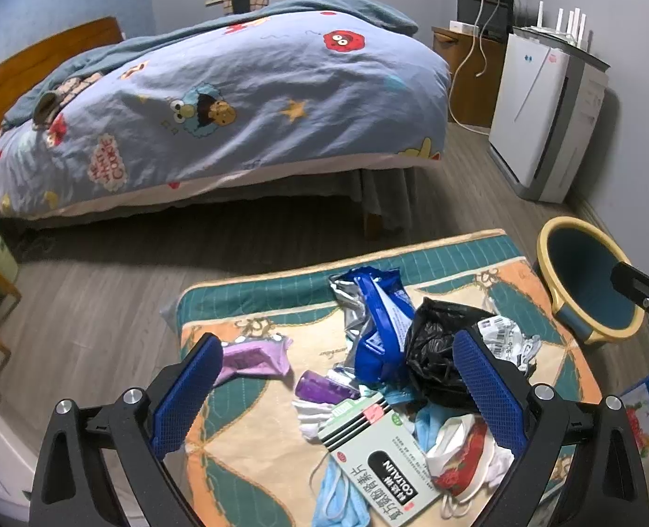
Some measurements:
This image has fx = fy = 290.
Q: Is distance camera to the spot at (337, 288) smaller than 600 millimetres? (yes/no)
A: yes
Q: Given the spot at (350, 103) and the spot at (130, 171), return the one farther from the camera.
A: the spot at (130, 171)
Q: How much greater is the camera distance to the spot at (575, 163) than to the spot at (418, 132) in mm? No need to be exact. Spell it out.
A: two hundred fifty-one millimetres
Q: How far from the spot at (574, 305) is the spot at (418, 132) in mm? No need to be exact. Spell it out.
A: three hundred sixty-six millimetres
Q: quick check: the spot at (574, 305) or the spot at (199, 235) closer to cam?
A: the spot at (574, 305)
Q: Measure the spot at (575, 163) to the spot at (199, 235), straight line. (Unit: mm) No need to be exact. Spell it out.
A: one thousand two hundred eighty-six millimetres
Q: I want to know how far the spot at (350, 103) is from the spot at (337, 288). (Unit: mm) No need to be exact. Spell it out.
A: three hundred eight millimetres
